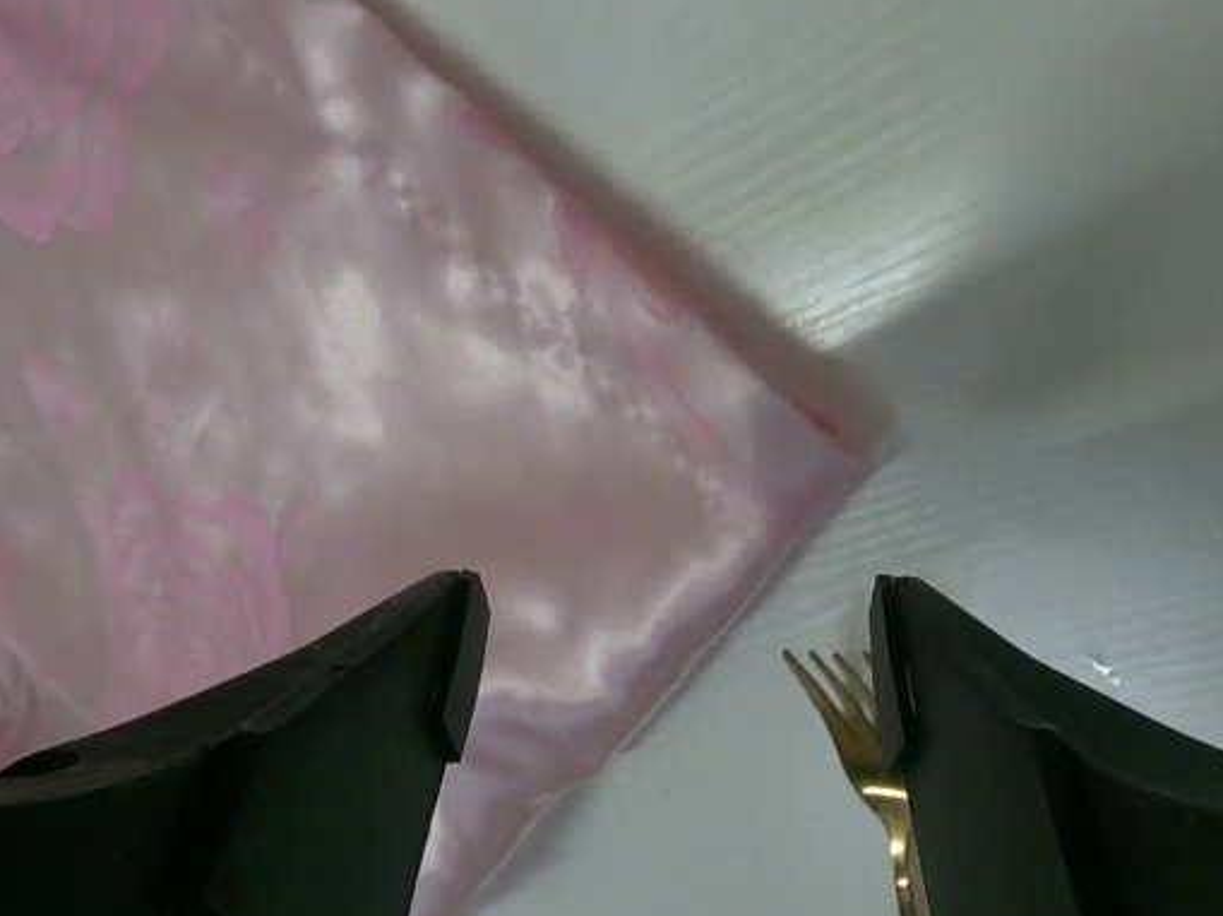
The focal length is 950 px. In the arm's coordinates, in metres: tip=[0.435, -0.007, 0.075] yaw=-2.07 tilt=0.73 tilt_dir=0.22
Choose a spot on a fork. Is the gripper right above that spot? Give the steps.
Fork: pixel (842, 696)
Where the gripper would land: (822, 487)
Error right in the picture ≈ 0.006 m
Error up in the picture ≈ -0.048 m
Picture right, in the arm's axes = (cos(yaw), sin(yaw)) = (cos(-2.07), sin(-2.07)) = (-0.479, -0.878)
Picture up, in the arm's axes = (-sin(yaw), cos(yaw)) = (0.878, -0.479)
Move = error right · picture right + error up · picture up = 0.006 · (-0.479, -0.878) + (-0.048) · (0.878, -0.479) = (-0.045, 0.018) m
New position = tip + move = (0.435, -0.007) + (-0.045, 0.018) = (0.390, 0.011) m
Length of the move = √((-0.045)² + 0.018²) = 0.048 m
Lined up (within 0.02 m)? 0.048 ≥ 0.02, so no
